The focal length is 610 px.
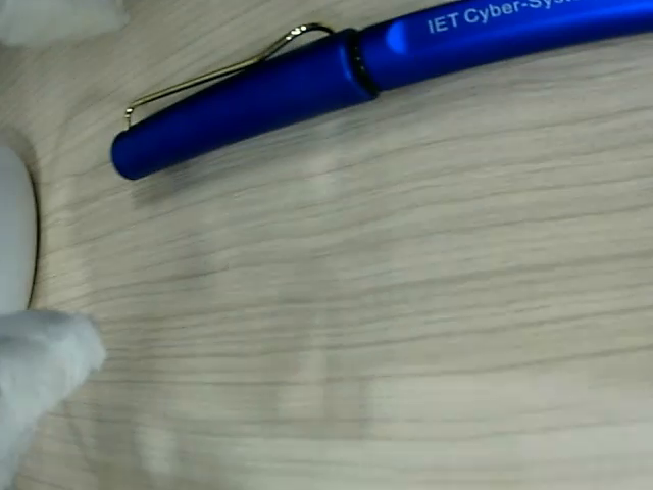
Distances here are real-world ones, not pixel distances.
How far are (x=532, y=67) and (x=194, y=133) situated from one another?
0.063 m

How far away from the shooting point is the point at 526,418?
8.7cm

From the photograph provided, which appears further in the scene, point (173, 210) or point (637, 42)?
point (173, 210)

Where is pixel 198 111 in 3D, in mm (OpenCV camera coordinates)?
(-30, -28, 109)

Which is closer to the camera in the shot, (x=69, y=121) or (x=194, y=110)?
(x=194, y=110)

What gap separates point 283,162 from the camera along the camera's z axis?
11.4 cm

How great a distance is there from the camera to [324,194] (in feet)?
0.354

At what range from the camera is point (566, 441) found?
8.3 centimetres

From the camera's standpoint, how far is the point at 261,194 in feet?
0.380

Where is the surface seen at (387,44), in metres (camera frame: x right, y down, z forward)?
(0.005, -0.034, 0.092)

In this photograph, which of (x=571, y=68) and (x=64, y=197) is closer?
(x=571, y=68)

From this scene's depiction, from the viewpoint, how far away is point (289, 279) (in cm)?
11.1

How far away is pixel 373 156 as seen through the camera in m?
0.103

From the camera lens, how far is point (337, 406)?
0.339 feet

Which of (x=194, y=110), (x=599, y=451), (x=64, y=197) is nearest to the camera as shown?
(x=599, y=451)

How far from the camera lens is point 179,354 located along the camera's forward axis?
4.94 inches

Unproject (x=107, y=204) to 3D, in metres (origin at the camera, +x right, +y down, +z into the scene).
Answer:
(-0.063, -0.014, 0.144)

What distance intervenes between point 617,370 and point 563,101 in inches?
1.64

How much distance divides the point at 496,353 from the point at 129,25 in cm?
13.0

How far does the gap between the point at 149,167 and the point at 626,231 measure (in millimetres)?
94

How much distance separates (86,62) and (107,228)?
5.7cm

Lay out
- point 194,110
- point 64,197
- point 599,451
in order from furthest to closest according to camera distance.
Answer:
point 64,197
point 194,110
point 599,451
